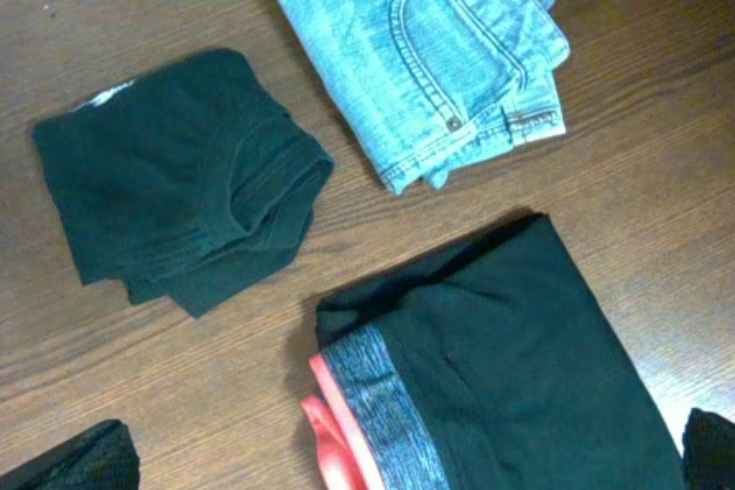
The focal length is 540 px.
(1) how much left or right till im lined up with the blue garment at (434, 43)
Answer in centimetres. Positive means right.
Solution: +2.9
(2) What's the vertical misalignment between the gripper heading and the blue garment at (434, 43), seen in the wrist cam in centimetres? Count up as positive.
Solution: +5.2
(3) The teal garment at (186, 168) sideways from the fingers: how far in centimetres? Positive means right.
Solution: -12.9
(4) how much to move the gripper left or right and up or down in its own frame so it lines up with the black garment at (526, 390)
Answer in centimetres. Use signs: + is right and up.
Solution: [+8.6, -14.5]
